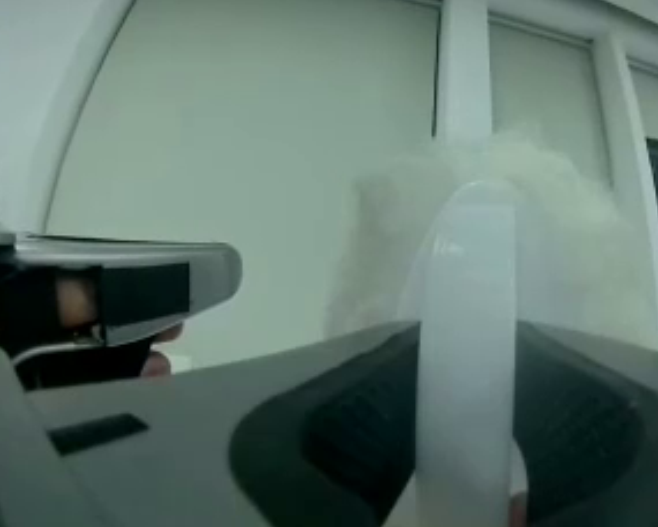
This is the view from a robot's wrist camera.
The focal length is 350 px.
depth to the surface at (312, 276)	1.29 m
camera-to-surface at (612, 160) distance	1.28 m
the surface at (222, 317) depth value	1.27 m
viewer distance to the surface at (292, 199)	1.31 m
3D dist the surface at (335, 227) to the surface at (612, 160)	1.38 m
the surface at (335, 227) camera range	1.30 m
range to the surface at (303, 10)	1.36 m
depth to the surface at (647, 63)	1.33 m
